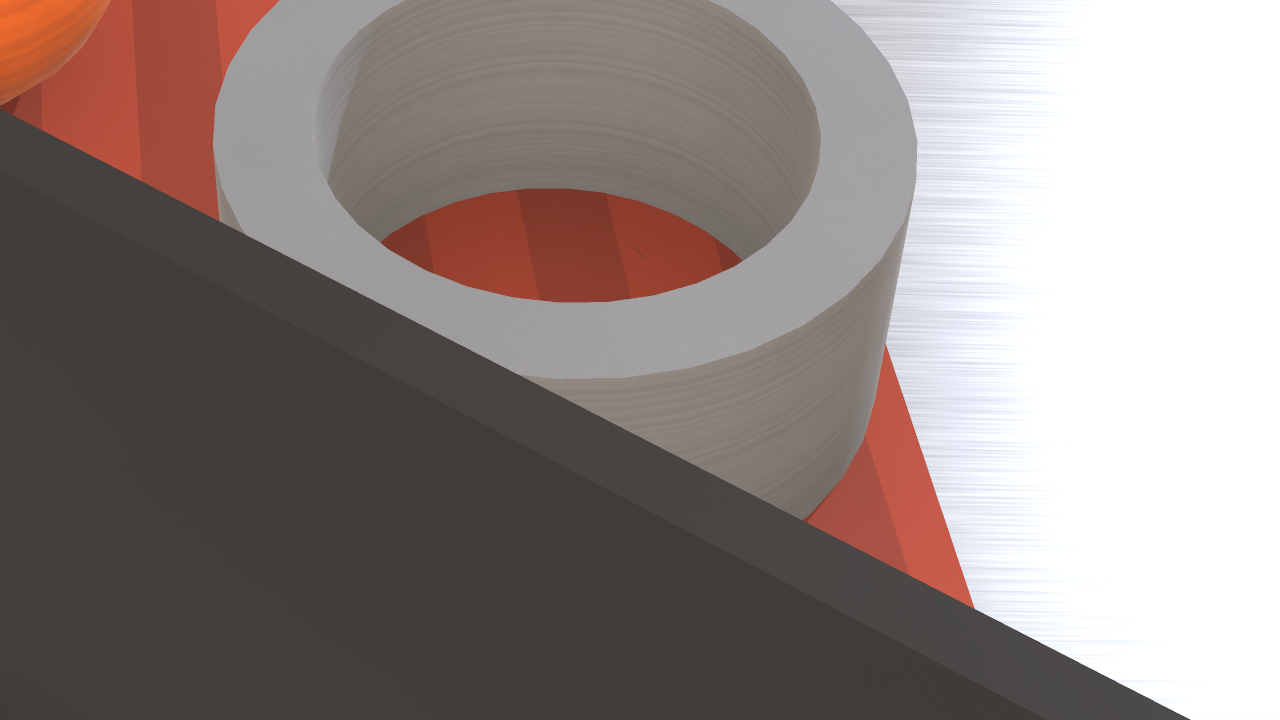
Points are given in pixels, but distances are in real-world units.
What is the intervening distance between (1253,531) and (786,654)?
0.182 m

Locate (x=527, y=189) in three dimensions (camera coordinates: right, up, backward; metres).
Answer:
(-0.020, 0.030, -0.428)

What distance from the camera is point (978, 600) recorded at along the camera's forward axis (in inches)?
14.72

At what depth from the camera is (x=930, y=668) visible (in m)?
0.214

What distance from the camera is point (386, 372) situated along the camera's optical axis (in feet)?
0.763

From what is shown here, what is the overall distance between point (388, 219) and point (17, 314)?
0.154 metres

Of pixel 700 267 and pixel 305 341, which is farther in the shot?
pixel 700 267

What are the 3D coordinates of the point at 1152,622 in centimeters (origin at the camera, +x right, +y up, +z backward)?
(7.8, -4.0, -37.3)

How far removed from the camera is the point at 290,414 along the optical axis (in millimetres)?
246

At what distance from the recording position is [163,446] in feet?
0.868

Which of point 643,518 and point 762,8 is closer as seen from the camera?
point 643,518

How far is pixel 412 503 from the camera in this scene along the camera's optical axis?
0.244 m

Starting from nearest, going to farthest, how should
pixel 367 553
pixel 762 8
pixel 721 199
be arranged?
1. pixel 367 553
2. pixel 762 8
3. pixel 721 199

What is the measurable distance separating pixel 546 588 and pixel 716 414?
10.8cm

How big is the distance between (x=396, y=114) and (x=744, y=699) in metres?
0.190

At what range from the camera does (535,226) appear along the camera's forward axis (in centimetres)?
42.2

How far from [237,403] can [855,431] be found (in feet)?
0.498

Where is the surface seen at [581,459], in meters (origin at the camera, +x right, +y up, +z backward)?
(-0.005, -0.009, -0.227)

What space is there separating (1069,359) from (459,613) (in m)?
0.184

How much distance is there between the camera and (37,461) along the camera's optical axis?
0.283 metres

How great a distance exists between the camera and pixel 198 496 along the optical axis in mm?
267

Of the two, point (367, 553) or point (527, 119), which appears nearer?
point (367, 553)

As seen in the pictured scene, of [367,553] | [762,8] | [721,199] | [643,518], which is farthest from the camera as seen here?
[721,199]
